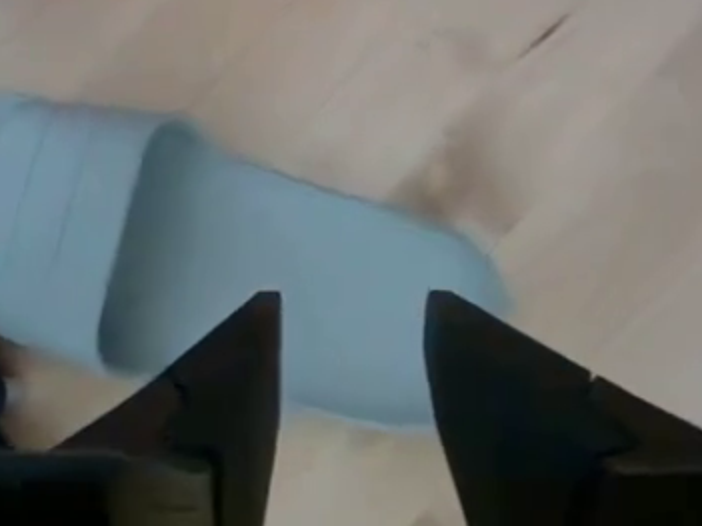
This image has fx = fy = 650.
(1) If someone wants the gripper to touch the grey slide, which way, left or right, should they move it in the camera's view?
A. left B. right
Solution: A
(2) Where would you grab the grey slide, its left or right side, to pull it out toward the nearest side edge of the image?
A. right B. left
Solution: B
